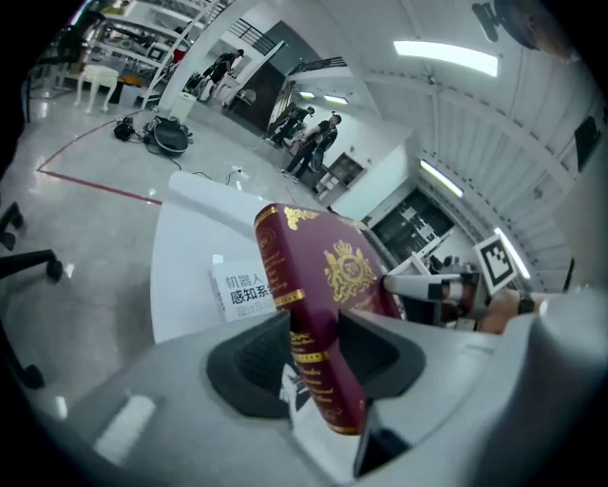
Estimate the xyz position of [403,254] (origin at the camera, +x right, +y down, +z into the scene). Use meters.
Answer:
(3.102, 0.468, 4.317)

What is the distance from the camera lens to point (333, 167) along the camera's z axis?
3319 millimetres

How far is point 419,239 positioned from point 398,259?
3.162 feet

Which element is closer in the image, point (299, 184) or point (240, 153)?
point (240, 153)

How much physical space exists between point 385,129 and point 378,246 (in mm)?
3571

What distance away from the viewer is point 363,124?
9.789 ft

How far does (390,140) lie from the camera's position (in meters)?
2.589

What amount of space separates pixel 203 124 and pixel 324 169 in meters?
2.693

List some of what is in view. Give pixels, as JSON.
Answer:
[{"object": "printed card", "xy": [241, 291]}]

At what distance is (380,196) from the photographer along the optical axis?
146.07 inches

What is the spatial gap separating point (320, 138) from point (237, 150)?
4.794ft

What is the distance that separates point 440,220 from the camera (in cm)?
366.6

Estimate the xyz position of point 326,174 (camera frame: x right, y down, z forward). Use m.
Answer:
(0.387, -1.648, 3.375)

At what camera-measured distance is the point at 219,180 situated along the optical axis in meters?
1.082

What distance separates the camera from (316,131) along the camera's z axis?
7.415ft

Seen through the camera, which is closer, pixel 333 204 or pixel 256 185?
pixel 256 185

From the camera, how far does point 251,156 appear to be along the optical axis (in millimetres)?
2094

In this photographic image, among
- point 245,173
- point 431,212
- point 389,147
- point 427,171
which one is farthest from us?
point 431,212
